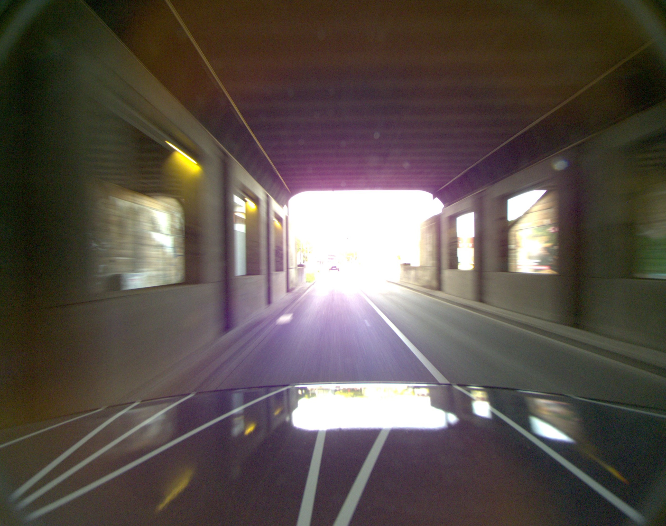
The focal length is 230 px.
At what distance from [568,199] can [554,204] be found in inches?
11.4

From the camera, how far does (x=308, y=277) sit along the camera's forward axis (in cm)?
2069

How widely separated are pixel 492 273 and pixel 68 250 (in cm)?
907

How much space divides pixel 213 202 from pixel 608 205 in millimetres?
7323

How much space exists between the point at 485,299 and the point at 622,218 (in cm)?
439

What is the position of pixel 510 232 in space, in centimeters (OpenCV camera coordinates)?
(524, -98, 696)

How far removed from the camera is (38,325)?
1947 mm

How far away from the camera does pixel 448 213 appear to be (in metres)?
10.1

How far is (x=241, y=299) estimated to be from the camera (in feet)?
18.4

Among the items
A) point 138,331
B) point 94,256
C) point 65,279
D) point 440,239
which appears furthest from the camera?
point 440,239

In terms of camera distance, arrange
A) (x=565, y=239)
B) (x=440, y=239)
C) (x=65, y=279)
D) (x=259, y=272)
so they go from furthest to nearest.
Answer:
(x=440, y=239)
(x=259, y=272)
(x=565, y=239)
(x=65, y=279)

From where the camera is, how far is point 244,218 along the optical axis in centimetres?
710

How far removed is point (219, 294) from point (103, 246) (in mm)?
2694

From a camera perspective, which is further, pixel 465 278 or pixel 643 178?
pixel 465 278

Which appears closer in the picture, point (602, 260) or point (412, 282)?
point (602, 260)

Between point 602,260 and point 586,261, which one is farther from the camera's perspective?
point 586,261

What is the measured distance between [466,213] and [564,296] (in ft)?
16.2

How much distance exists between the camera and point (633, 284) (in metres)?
3.89

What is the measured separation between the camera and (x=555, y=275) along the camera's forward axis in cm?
524

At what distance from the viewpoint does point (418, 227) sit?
13.8 meters

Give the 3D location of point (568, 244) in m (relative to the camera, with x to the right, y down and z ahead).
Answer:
(4.98, -0.45, 4.96)

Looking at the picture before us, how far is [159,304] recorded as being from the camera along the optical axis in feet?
10.0

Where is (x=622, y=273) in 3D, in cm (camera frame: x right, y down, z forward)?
(494, 13, 400)
